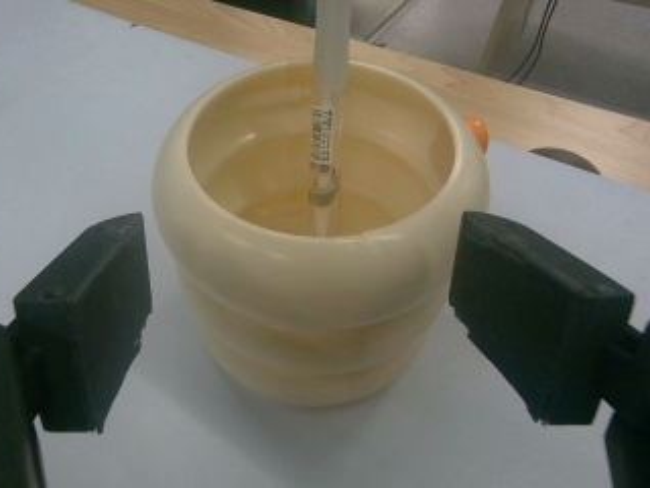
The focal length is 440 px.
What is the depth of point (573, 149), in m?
0.294
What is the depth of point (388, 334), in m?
0.132
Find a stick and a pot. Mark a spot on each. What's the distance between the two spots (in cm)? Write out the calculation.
Stick: pixel (326, 112), depth ≈ 14.9 cm
Pot: pixel (317, 306), depth ≈ 11.0 cm
Gap in the image plane ≈ 6.0 cm
Depth gap = 14.9 - 11.0 = 3.9 cm
Distance = √(gap in the image plane² + depth gap²) = √(6.0² + 3.9²) = 7.2 cm
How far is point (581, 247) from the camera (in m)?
0.223
